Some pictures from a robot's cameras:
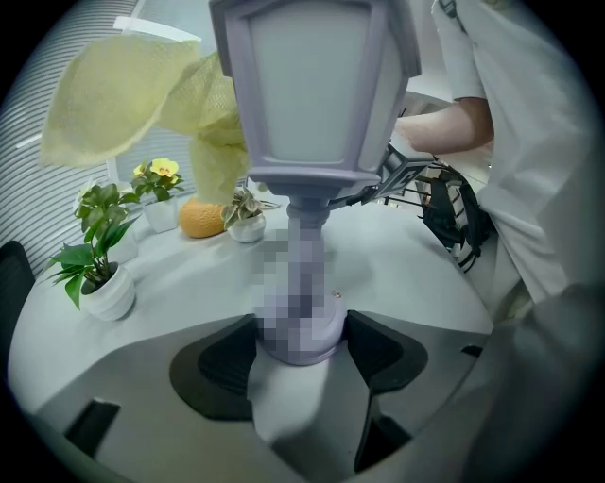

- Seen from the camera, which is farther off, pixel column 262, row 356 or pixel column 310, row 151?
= pixel column 262, row 356
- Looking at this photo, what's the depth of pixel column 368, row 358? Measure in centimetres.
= 6.0
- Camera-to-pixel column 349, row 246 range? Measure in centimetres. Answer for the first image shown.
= 22.1
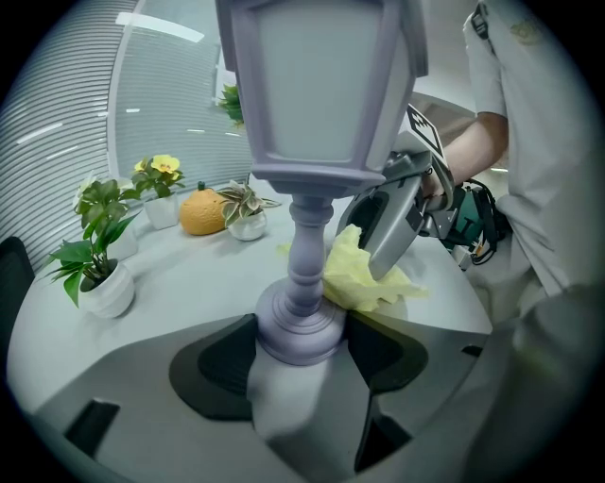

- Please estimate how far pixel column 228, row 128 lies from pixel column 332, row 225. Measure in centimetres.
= 94.7
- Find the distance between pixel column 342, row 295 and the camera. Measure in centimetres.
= 9.0
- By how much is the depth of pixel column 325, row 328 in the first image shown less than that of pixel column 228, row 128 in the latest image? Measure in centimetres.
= 61.0
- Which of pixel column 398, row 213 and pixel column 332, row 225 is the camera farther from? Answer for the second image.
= pixel column 332, row 225
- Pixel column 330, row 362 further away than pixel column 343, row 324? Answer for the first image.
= no
